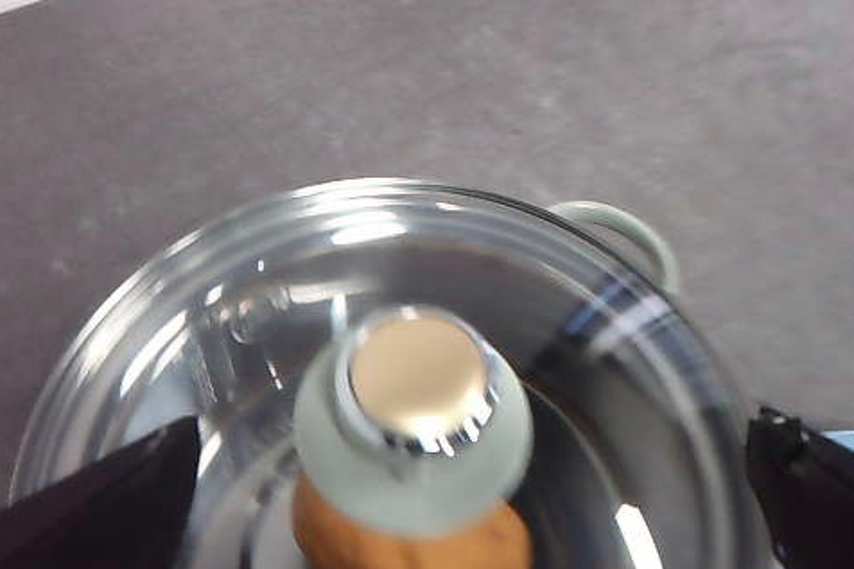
The gap between the jaw tips and the orange-brown potato near (411, 562) is about 174 millimeters.
